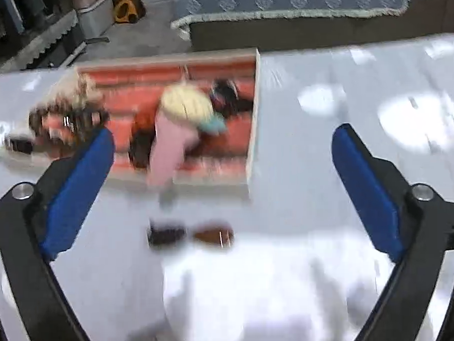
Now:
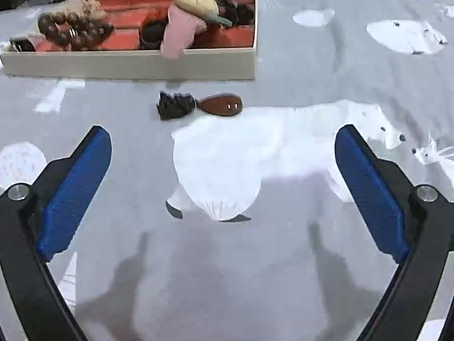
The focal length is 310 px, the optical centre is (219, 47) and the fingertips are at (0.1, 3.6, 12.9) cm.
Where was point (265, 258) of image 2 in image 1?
out of view
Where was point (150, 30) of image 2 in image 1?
[139, 142]
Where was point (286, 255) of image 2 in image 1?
out of view
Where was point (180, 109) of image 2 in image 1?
[171, 241]
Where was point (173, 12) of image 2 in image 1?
[160, 125]
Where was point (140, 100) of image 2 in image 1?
[133, 219]
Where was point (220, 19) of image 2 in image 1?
[214, 124]
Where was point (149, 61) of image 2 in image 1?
[138, 185]
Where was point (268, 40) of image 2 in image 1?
[269, 138]
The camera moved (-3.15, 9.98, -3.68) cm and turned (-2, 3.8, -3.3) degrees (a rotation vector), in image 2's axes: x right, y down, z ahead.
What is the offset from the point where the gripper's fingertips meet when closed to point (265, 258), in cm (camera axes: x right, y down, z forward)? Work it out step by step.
In image 1: out of view, so can't triangulate
Estimated depth: about 13.9 cm
Right of the camera: about 2.5 cm
Down from the camera: about 11.5 cm
Offset = (right, down, depth) - fingertips = (2.5, 11.5, 13.9) - (0.1, 3.6, 12.9) = (2.4, 7.9, 1.0) cm
Would the fingertips close on that exact spot? no
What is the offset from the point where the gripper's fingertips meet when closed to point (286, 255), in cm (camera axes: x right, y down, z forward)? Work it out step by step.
In image 1: out of view, so can't triangulate
Estimated depth: about 13.9 cm
Right of the camera: about 3.6 cm
Down from the camera: about 11.4 cm
Offset = (right, down, depth) - fingertips = (3.6, 11.4, 13.9) - (0.1, 3.6, 12.9) = (3.5, 7.8, 1.0) cm
Would the fingertips close on that exact spot? no
